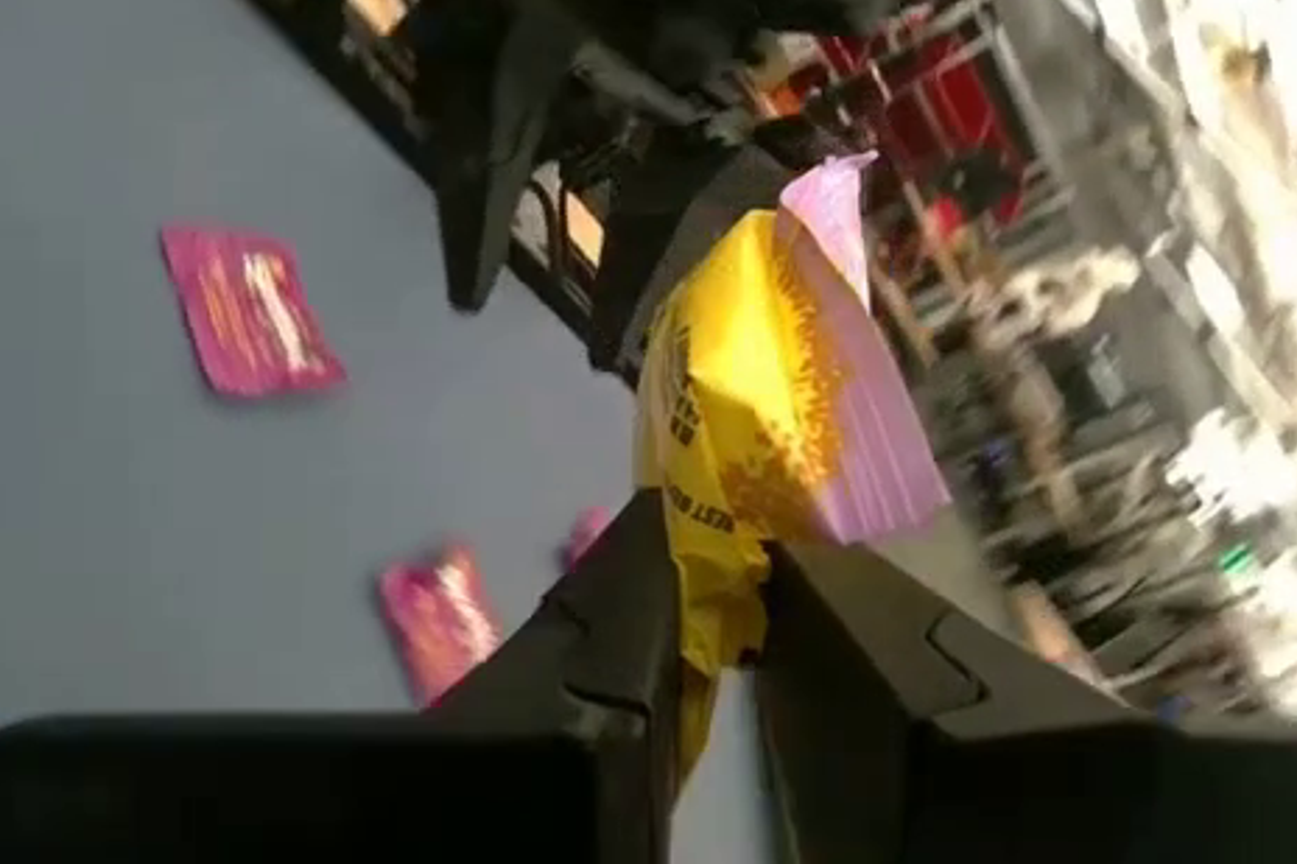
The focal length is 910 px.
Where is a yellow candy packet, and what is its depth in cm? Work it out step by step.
Position in the image: (778, 445)
Endpoints: (642, 486), (927, 442)
Apparent size = sqrt((927 - 642)^2 + (486 - 442)^2) = 288 px
Real size: about 3.2 cm
Depth = focal length * real size / apparent size = 910 * 3.2 / 288 = 10.1 cm
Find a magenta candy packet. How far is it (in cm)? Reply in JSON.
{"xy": [437, 608], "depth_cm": 42.1}
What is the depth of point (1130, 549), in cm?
464.8
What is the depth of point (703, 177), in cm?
26.7
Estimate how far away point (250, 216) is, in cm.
44.3
